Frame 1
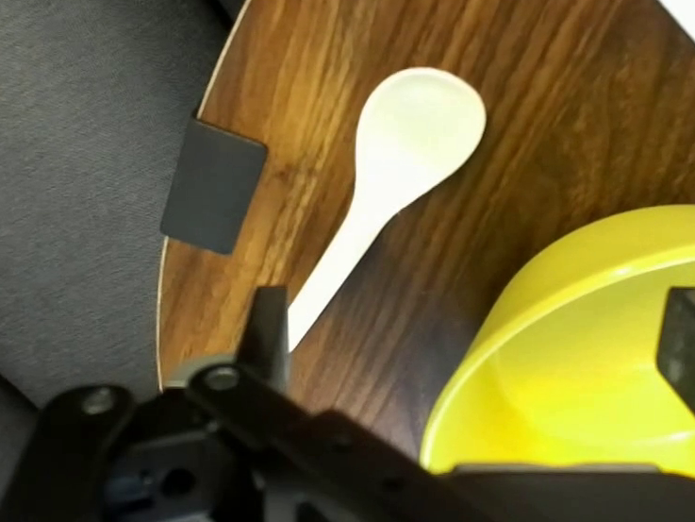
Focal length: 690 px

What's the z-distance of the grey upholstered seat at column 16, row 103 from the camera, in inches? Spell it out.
Thirty-seven inches.

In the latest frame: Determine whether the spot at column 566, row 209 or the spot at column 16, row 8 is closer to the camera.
The spot at column 566, row 209.

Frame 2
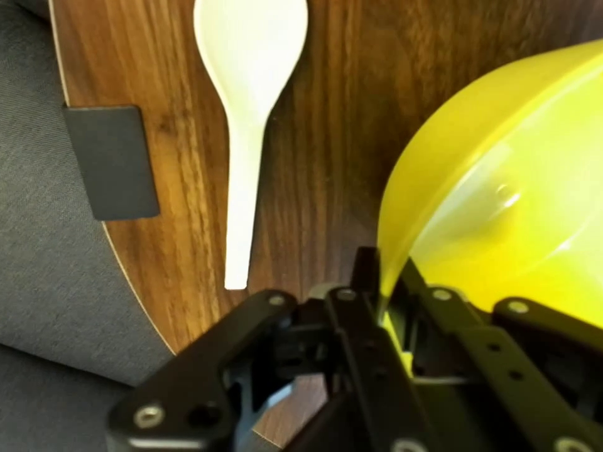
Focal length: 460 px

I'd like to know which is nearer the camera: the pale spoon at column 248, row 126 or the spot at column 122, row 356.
The pale spoon at column 248, row 126.

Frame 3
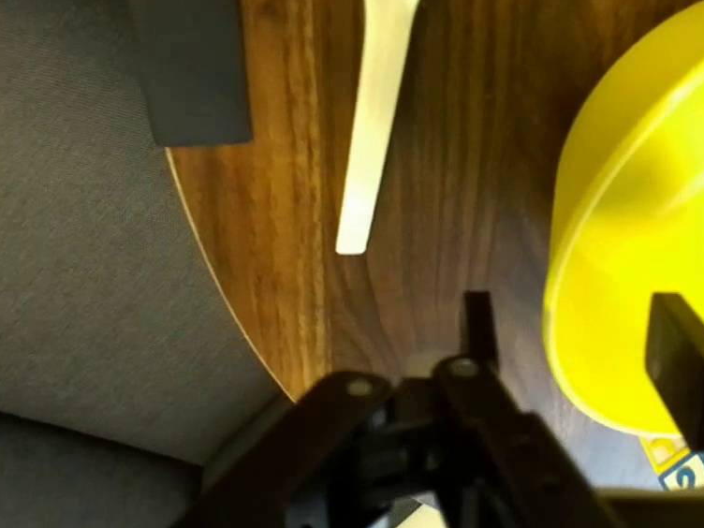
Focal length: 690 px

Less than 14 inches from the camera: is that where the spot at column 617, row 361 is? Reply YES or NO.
YES.

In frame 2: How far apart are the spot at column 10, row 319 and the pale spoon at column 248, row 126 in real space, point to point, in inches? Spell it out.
Forty-four inches.

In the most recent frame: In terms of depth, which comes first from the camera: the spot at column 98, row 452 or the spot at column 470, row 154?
The spot at column 470, row 154.

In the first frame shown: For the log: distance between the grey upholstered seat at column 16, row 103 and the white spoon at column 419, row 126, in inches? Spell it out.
Thirty-five inches.

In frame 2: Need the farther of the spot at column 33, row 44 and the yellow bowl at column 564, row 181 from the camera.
The spot at column 33, row 44.

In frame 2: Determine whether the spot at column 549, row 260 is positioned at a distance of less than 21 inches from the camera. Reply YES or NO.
YES.

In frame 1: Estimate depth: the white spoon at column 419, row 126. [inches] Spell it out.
Nine inches.

